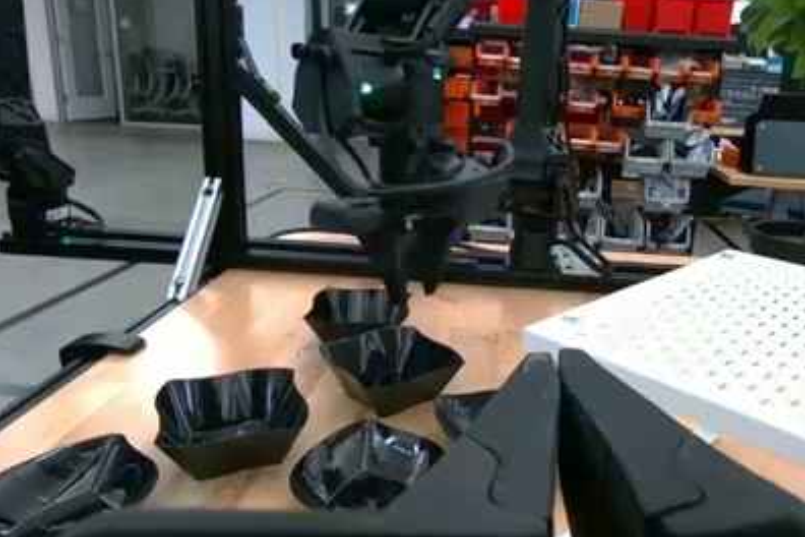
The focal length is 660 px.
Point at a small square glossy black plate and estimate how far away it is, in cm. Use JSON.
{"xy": [234, 413], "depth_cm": 44.2}
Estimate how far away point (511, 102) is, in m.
2.411
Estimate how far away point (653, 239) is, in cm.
252.8
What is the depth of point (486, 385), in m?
0.537
